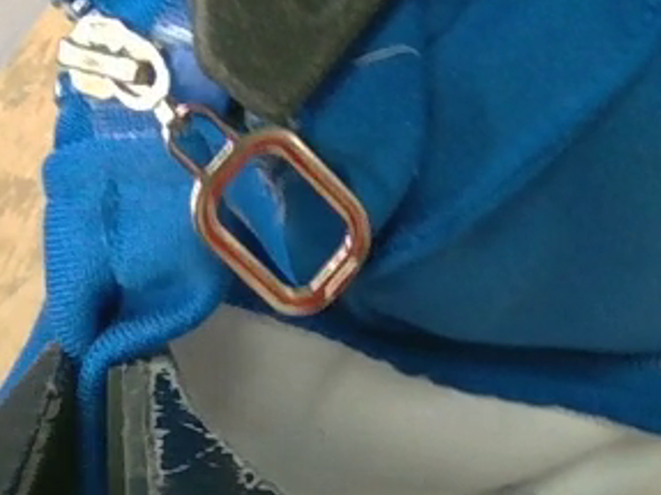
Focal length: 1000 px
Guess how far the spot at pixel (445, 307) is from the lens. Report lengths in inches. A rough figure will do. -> 7 in
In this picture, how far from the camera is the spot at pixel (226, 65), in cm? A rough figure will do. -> 11 cm
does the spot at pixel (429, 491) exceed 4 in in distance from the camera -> Yes
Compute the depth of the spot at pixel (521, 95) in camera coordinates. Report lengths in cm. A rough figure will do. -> 14 cm
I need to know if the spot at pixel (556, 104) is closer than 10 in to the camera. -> Yes
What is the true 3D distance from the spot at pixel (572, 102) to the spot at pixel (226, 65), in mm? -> 57 mm
